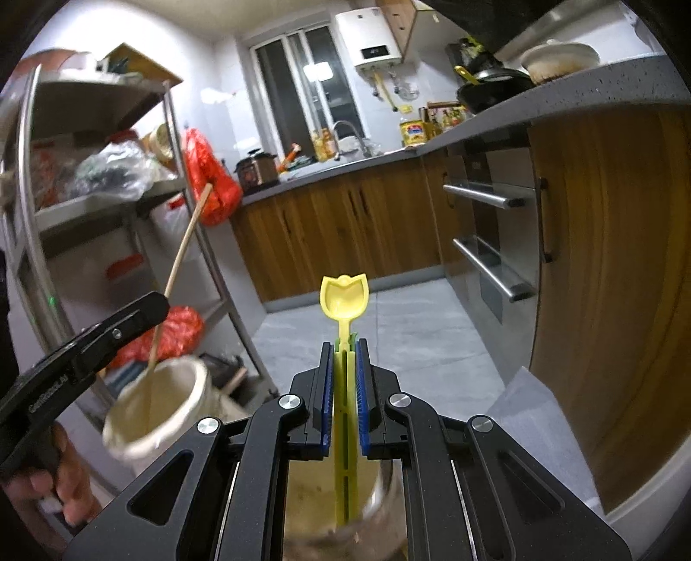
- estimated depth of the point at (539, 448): 0.134 metres
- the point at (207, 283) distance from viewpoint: 1.220 metres
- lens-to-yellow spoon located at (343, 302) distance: 0.137 metres
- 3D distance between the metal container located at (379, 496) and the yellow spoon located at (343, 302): 0.094 metres
